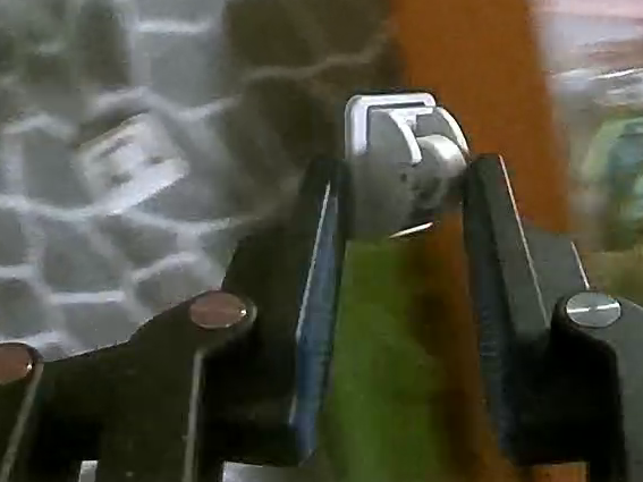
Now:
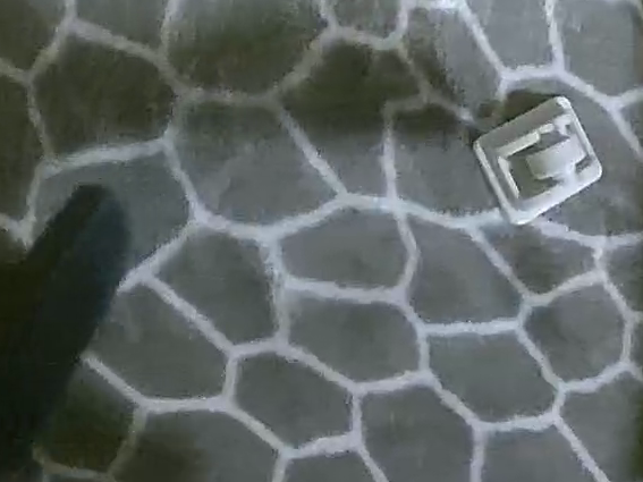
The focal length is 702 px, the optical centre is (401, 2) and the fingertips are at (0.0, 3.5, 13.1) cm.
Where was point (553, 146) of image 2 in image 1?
[117, 150]
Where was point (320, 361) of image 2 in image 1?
out of view
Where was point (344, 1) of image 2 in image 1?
out of view
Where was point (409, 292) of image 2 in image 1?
[40, 269]
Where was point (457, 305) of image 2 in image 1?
[76, 279]
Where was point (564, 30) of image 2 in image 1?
[149, 60]
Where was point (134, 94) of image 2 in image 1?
out of view
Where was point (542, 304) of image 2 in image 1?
[144, 278]
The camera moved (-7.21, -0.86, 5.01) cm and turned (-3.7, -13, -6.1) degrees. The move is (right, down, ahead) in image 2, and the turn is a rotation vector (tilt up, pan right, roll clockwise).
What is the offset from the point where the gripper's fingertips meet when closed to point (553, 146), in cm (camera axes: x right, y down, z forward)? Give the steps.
In image 1: (117, 150)
Lens distortion: too large to triangulate
Depth ≈ 16.3 cm
Right of the camera = (x - centre x) * depth / focal length = (553 - 401) * 16.3 / 702 = 3.5 cm
Down from the camera = (y - centre y) * depth / focal length = (146 - 2) * 16.3 / 702 = 3.3 cm
Offset = (right, down, depth) - fingertips = (3.5, 3.3, 16.3) - (0.0, 3.5, 13.1) = (3.5, -0.2, 3.2) cm
Between the fingers? no
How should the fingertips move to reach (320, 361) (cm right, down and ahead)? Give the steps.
In image 1: out of view, so can't triangulate
Depth ≈ 13.9 cm
Right of the camera ≈ -1.8 cm
Down from the camera ≈ 7.9 cm
Offset = (right, down, depth) - fingertips = (-1.8, 7.9, 13.9) - (0.0, 3.5, 13.1) = (-1.8, 4.4, 0.8) cm
Between the fingers? no
